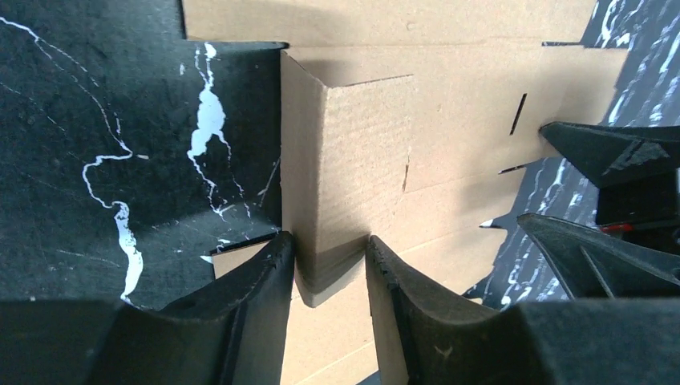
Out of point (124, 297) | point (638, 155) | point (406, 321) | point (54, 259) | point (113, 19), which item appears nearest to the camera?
point (406, 321)

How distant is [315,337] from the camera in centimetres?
24.6

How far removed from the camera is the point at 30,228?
4.88 inches

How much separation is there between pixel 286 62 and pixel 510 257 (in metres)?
0.331

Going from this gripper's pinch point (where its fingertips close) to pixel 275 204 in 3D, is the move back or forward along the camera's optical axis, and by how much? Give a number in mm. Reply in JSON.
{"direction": "forward", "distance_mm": 25}

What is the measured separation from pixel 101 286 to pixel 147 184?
52 millimetres

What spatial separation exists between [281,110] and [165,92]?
46mm

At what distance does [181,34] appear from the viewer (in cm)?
11.9

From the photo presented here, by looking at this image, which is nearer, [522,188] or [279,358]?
[279,358]

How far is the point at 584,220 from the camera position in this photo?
0.427m

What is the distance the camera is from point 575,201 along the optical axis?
38.2 cm

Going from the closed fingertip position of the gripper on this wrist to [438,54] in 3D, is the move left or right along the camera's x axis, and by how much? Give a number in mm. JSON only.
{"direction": "right", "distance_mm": 57}

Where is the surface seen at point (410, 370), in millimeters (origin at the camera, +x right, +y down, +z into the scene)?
(15, 33, 65)

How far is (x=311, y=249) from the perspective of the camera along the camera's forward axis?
0.129 meters

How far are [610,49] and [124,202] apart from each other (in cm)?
34.7

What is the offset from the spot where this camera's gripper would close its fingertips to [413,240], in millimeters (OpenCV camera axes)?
(60, 14, 102)

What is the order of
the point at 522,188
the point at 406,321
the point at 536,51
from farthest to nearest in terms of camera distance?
1. the point at 522,188
2. the point at 536,51
3. the point at 406,321

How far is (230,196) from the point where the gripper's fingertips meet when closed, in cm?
4.9

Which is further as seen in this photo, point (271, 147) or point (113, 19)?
point (271, 147)

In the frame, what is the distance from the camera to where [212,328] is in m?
0.050

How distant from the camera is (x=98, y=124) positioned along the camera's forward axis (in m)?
0.119

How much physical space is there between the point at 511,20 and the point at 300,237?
0.175 metres

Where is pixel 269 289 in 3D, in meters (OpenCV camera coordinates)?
(-0.017, 0.025, 0.093)

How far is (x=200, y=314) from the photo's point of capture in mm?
65

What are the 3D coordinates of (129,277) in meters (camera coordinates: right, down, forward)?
(-0.091, 0.037, 0.153)

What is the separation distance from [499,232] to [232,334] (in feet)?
1.011

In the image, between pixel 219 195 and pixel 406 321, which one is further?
pixel 219 195
